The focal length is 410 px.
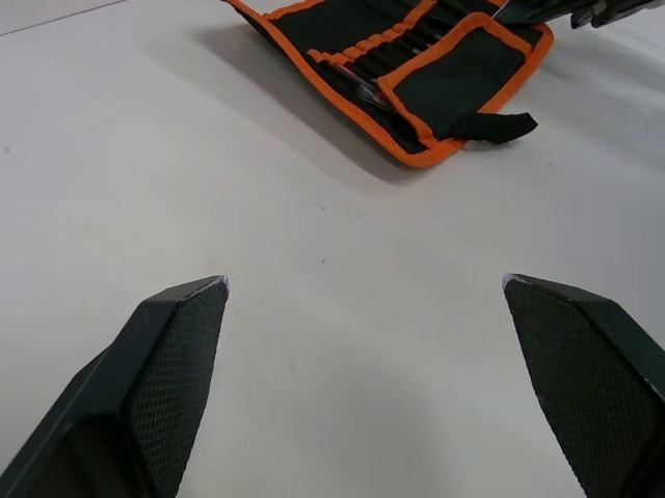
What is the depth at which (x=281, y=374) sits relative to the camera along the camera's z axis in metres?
0.122

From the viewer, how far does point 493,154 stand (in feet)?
0.742

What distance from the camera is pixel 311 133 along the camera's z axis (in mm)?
209

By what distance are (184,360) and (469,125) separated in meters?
0.196

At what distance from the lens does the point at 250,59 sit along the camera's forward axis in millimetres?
238

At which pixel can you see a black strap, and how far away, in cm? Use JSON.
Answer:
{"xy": [497, 126], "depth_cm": 22.3}

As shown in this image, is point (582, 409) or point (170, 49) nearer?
point (582, 409)

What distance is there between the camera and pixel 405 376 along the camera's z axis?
5.18 inches

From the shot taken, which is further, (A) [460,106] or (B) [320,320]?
(A) [460,106]

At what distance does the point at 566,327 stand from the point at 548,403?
0.059 feet

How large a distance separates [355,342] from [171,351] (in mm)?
79

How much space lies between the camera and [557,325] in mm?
79

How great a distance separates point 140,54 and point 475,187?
0.193 m

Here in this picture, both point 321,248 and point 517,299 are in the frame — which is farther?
point 321,248

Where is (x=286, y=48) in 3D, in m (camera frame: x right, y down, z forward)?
(-0.025, -0.105, 0.214)

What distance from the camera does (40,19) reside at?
8.78 inches

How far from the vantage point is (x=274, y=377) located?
0.120m

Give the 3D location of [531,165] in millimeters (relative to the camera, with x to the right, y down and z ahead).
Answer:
(111, -46, 227)
